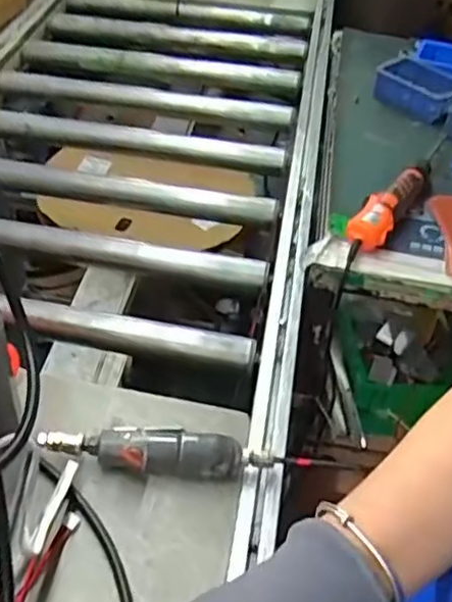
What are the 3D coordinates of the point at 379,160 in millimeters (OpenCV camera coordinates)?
(260, -242, 1172)

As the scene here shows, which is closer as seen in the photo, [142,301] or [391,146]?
[391,146]

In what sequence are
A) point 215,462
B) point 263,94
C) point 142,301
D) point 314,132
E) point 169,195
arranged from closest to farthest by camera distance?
1. point 215,462
2. point 169,195
3. point 314,132
4. point 263,94
5. point 142,301

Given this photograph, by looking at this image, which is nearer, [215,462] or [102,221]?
[215,462]

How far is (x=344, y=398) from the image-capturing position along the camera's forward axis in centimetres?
124.2

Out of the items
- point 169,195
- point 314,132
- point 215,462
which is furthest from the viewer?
point 314,132

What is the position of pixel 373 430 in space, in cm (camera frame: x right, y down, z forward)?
(26.0, 22.9, 122.1)

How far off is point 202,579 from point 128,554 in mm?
72

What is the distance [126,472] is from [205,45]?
1176 millimetres

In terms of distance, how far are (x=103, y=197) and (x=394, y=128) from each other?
513 mm

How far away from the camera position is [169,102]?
1282 millimetres

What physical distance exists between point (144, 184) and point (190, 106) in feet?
0.95

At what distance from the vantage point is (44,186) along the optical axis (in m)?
1.07

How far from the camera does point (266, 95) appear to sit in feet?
4.66

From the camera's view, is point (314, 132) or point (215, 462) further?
point (314, 132)

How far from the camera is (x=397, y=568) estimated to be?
0.36 metres

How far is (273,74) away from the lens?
4.502ft

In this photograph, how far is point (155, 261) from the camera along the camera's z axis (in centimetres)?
95.8

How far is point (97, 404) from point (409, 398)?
662mm

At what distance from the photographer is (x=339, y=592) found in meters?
0.34

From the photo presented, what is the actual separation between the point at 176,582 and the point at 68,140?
0.85 meters

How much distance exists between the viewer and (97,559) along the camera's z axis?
0.61m

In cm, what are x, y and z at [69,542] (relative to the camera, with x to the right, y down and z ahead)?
(-14.7, 22.6, 61.8)
